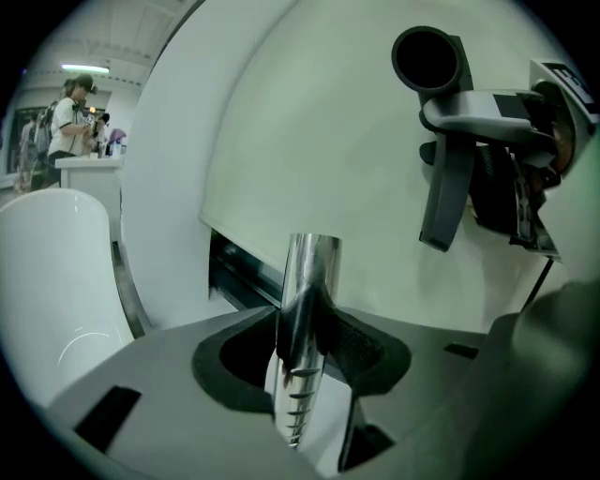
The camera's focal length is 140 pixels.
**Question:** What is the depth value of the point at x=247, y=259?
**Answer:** 629 millimeters.

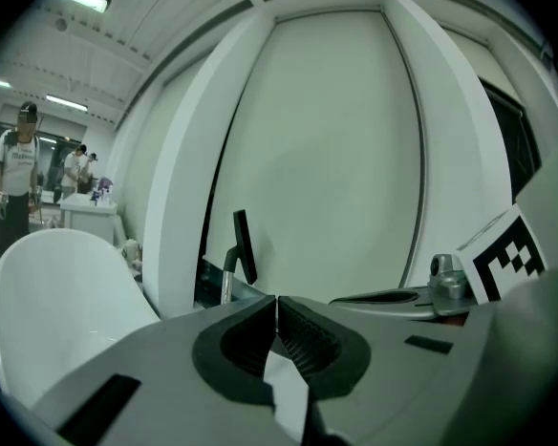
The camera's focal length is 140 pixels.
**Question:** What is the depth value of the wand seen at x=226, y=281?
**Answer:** 399 millimeters.

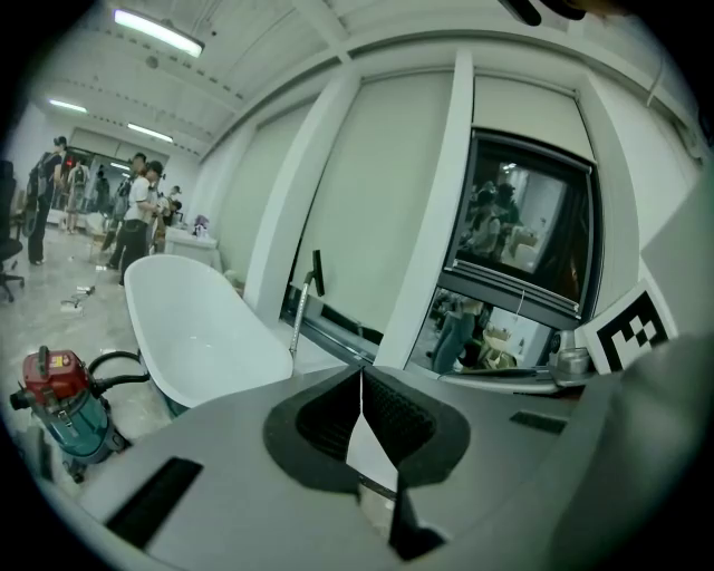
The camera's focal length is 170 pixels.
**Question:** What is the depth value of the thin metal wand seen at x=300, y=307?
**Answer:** 826 millimeters.

